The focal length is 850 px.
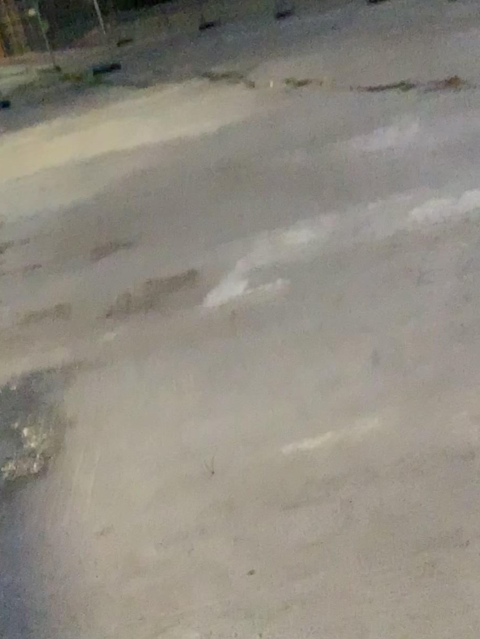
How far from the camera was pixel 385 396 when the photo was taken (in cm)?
293

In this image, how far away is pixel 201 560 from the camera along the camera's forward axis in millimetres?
2358

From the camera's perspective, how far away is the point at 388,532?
229 centimetres

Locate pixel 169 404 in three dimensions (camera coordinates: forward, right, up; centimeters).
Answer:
(328, -27, -33)

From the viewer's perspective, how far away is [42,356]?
13.3ft

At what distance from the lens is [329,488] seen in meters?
2.52

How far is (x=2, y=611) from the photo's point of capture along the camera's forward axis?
235cm

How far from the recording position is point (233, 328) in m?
3.86

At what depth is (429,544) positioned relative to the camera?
7.25ft

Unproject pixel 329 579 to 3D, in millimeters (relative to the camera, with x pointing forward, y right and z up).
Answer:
(2171, 224, -653)

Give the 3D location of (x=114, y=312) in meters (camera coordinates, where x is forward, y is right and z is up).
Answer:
(4.42, -0.66, 0.03)

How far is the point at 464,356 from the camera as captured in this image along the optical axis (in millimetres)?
3045

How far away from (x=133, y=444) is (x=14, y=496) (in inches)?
17.3

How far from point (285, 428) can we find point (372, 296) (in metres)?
1.13
